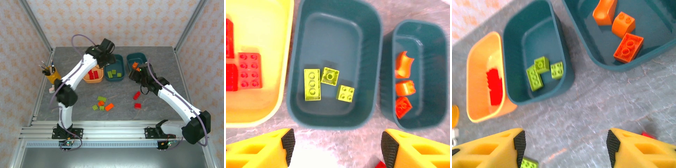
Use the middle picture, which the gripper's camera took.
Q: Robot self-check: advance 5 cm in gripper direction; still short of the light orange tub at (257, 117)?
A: Yes.
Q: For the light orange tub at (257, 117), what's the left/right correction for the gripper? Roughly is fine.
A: Left: 13 cm.
